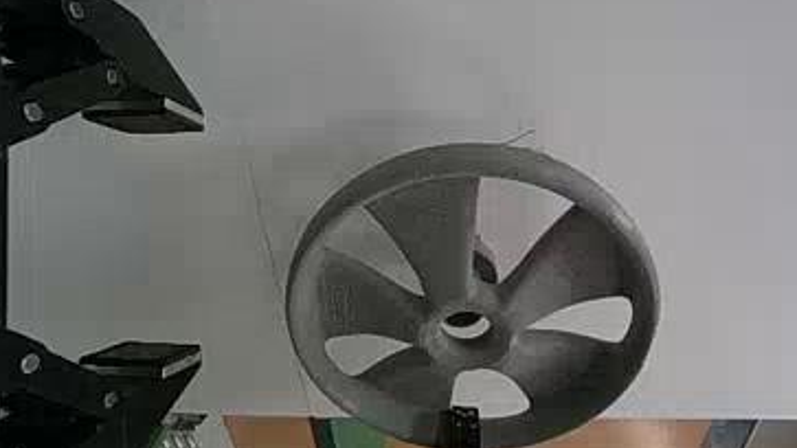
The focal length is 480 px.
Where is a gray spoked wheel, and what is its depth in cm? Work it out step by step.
Location: (587, 262)
Edges: (288, 297), (657, 297)
Size in the image = 657 - 288 = 369 px
Real size ≈ 27.5 cm
Distance = focal length · real size / size in the image = 480 · 27.5 / 369 = 35.8 cm
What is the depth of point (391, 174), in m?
0.309
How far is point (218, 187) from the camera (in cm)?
45.9
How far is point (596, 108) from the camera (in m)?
0.397
